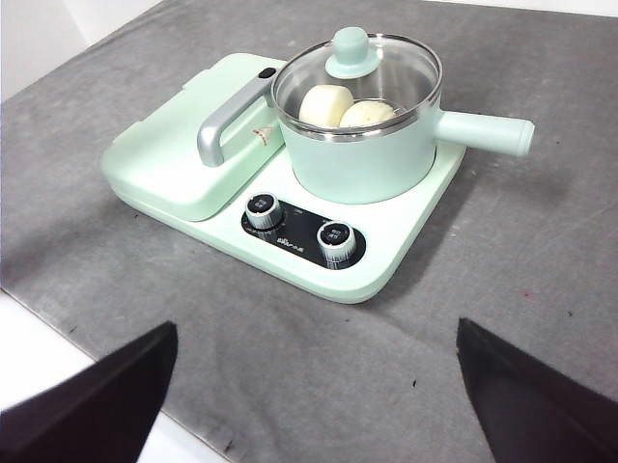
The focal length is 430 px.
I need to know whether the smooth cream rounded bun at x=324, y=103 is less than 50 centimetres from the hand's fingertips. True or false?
true
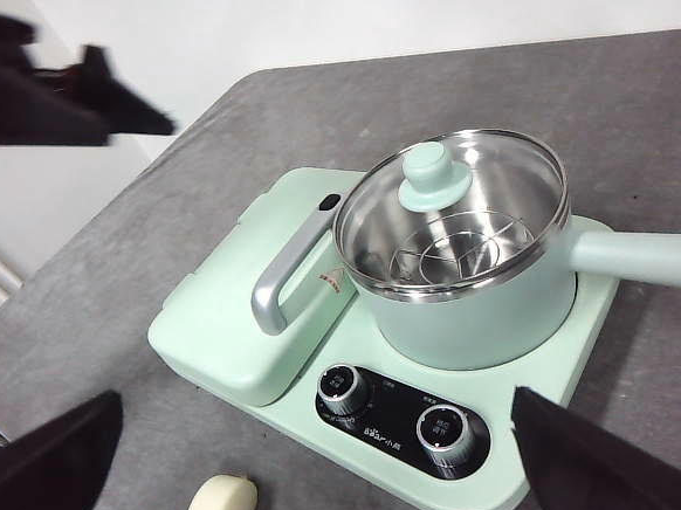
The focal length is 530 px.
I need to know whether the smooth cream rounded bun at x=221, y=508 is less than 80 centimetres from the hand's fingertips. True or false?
true
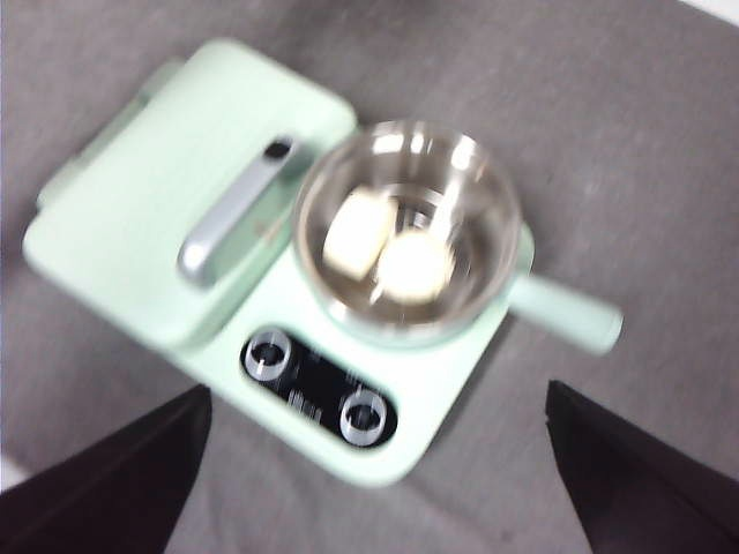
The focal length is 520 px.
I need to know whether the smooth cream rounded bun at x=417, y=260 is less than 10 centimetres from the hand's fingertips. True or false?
false
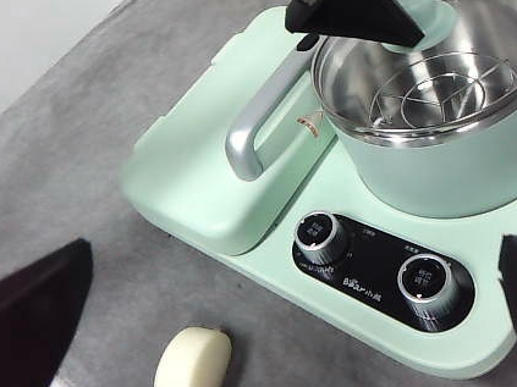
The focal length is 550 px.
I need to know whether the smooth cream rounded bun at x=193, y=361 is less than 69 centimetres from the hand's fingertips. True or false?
true
